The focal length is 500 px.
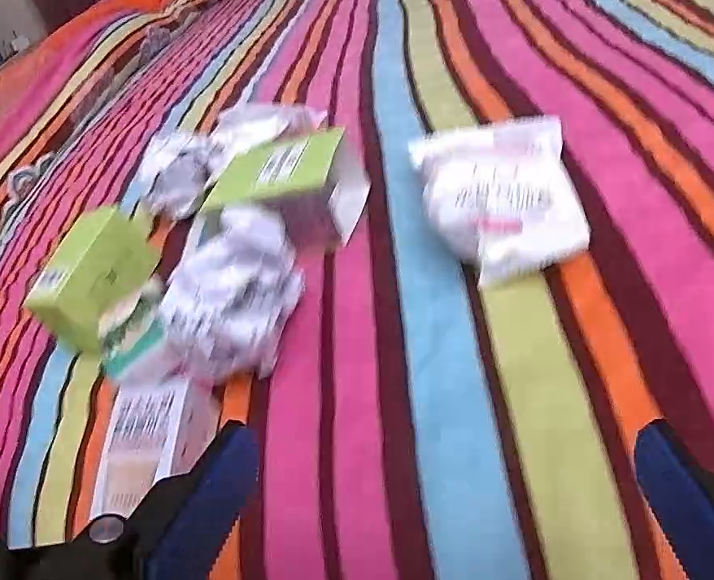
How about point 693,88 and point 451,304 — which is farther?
point 693,88

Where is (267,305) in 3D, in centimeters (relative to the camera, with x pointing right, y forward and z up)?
(-4.0, 22.0, -0.7)

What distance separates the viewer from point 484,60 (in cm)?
40.6

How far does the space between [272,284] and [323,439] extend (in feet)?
0.233

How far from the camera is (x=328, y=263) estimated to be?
0.279 meters

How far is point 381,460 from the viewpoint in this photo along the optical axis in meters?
0.189

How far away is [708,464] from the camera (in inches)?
5.39

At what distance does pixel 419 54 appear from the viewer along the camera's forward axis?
45.3cm

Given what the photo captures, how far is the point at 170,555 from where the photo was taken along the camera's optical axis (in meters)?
0.072

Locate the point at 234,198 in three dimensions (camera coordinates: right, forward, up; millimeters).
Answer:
(-70, 273, 51)

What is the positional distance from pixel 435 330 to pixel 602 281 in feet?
0.263

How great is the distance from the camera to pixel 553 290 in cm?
21.3

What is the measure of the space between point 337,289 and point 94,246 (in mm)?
169

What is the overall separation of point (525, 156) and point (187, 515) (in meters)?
0.223

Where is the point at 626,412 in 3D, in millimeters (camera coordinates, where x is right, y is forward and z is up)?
(99, 163, -47)

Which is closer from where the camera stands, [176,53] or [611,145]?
[611,145]

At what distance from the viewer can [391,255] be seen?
0.870 ft

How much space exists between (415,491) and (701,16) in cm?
53.0

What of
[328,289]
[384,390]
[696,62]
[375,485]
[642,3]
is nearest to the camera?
[375,485]

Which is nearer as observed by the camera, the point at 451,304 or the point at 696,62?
the point at 451,304

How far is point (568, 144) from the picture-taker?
28.1 centimetres

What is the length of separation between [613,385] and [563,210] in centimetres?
8.5

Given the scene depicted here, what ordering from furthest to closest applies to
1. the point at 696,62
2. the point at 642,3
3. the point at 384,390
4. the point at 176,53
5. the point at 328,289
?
the point at 176,53 → the point at 642,3 → the point at 696,62 → the point at 328,289 → the point at 384,390
